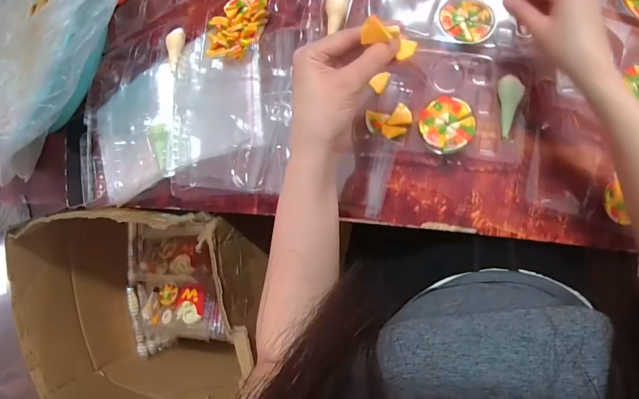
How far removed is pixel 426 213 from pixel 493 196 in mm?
73

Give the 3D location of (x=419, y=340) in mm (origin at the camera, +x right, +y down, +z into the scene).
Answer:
(59, 85, 215)

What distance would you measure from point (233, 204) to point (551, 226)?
1.194ft

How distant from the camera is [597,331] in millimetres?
171

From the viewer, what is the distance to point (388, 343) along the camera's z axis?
0.730 ft

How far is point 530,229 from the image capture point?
358 millimetres

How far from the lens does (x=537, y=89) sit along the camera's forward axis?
34.8cm

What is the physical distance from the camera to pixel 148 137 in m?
0.473

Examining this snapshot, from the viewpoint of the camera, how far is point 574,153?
1.136 ft

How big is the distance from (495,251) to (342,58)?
0.254 meters

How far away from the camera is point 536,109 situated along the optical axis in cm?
34.9

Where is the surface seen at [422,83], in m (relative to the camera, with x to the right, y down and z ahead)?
(0.104, -0.128, 0.395)

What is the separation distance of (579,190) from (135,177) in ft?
1.789

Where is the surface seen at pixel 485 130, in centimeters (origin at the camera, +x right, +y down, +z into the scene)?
(16.8, -7.7, 37.2)

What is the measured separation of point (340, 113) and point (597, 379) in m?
0.250

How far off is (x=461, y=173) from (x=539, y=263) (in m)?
0.130

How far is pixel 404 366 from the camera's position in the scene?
20.4cm

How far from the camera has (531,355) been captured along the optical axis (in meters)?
0.177
